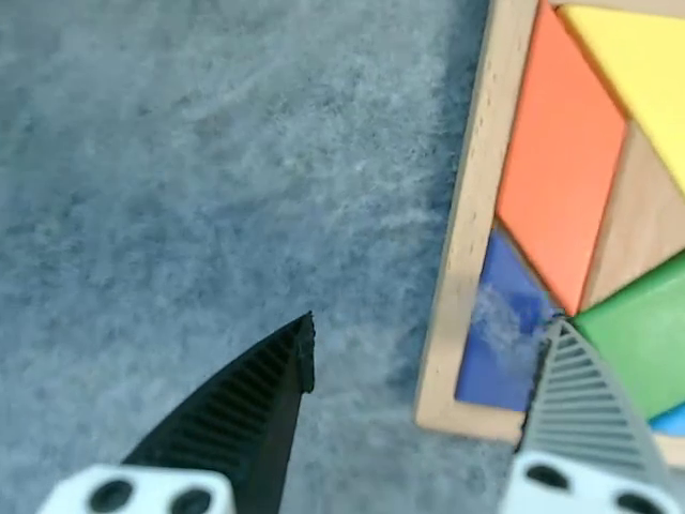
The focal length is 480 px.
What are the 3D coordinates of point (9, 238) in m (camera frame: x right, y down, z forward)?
(-0.095, -0.006, 0.138)

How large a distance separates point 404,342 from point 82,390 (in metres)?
0.098

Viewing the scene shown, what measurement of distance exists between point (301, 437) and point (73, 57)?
12.2 cm

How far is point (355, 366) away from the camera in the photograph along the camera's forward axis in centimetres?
14.0

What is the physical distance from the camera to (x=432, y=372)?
13.0 cm

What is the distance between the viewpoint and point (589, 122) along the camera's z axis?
0.374 feet

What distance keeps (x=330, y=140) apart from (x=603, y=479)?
0.094m

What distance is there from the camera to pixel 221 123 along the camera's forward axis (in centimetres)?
12.8

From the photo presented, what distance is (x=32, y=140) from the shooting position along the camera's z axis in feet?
0.431

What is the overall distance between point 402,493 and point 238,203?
0.099m

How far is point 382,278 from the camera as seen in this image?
0.134 m

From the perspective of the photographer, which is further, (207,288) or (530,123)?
(207,288)

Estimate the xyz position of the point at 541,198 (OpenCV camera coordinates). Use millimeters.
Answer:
(48, -14, 118)

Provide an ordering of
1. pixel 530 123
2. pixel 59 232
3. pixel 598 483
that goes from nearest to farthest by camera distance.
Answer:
pixel 598 483 → pixel 530 123 → pixel 59 232

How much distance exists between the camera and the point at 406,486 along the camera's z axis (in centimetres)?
14.7

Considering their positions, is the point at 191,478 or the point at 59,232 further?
the point at 59,232

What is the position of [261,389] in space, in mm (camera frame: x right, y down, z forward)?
(-17, 28, 103)

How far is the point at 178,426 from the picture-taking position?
0.292 feet

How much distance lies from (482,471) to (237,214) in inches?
4.10

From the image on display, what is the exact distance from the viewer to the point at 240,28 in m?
0.123

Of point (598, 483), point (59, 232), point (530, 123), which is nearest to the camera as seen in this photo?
point (598, 483)

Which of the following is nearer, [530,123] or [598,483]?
[598,483]
